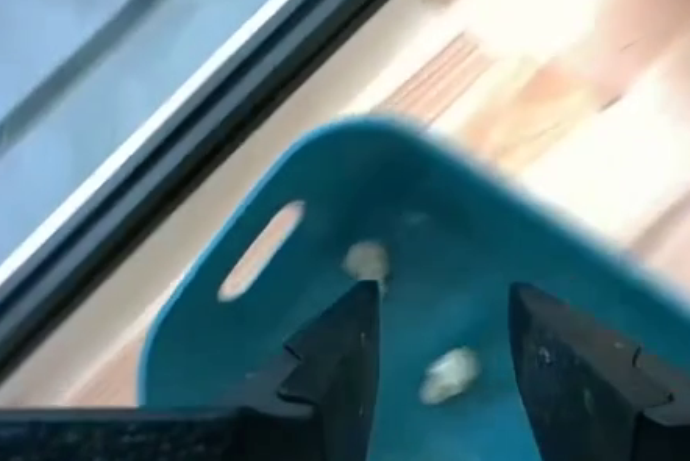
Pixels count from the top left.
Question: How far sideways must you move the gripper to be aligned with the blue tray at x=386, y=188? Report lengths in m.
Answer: left 0.015 metres

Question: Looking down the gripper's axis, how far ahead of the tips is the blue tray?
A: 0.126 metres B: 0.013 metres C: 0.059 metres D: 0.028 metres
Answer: C

